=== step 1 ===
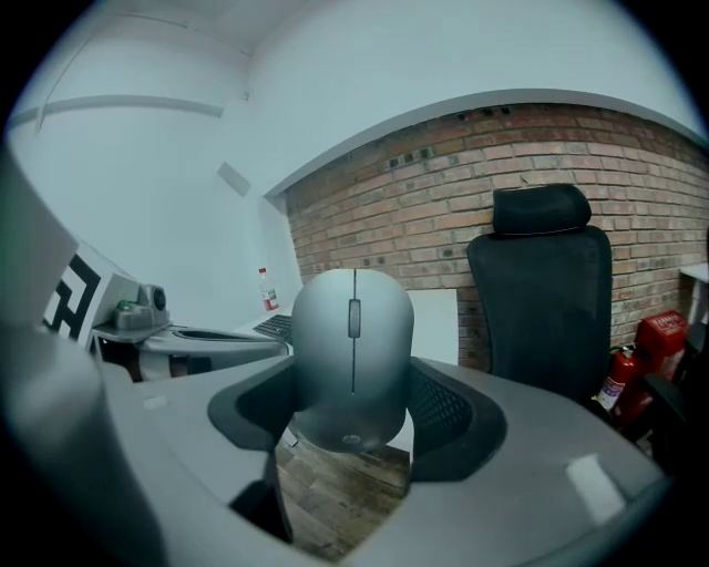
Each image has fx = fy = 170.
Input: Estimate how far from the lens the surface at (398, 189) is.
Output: 0.645 m.
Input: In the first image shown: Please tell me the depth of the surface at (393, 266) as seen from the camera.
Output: I'd say 0.740 m.
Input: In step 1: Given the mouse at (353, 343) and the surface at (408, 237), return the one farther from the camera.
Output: The more distant is the surface at (408, 237).
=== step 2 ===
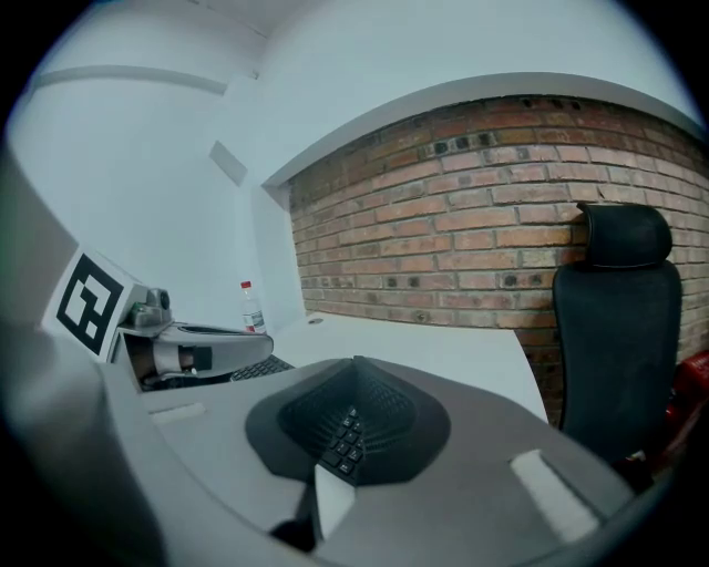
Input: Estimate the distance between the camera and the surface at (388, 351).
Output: Estimated at 0.425 m.
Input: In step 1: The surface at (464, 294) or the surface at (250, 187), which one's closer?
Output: Going with the surface at (464, 294).
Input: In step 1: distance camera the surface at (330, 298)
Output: The surface at (330, 298) sits about 0.077 m away.
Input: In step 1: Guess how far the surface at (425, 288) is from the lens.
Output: Roughly 0.685 m.
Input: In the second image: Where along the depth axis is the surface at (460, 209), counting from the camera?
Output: Roughly 0.415 m.
